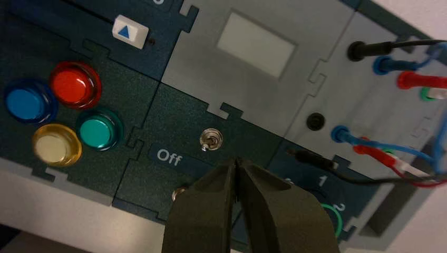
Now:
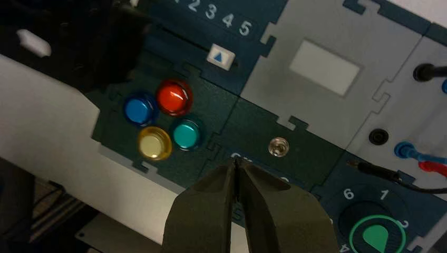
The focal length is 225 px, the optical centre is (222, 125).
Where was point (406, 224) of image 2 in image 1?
[342, 207]
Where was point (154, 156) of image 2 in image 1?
[60, 161]
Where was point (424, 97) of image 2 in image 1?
[357, 77]
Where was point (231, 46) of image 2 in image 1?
[141, 18]
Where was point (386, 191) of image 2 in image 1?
[324, 177]
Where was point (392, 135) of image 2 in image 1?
[329, 119]
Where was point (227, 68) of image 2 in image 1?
[139, 47]
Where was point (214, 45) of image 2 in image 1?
[120, 16]
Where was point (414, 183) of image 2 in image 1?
[349, 166]
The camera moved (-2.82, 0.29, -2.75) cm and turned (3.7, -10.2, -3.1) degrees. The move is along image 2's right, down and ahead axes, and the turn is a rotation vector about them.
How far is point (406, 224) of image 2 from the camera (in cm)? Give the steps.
Match in image 1: (342, 207)
Lens distortion: small
Without the rotation = (342, 207) rotated by (-3.7, 10.2, 3.1) degrees = (398, 244)
Shift in y = 244 - 224 = 20 px
Pixels from centre = 244 - 125 = 119 px
Depth = (focal length · move down - pixels from centre · move ahead) / shift = (225 · 0.29 - 119 · (-2.75)) / 20 = (65.25 - (-327.25)) / 20 = 392.5 / 20 = 19.6 cm
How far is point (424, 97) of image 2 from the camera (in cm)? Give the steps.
Match in image 1: (357, 77)
Lens distortion: small
Without the rotation = (357, 77) rotated by (-3.7, 10.2, 3.1) degrees = (419, 96)
Shift in x = 419 - 424 = -5 px, too small to triangulate
Estimated depth ≈ 17.5 cm
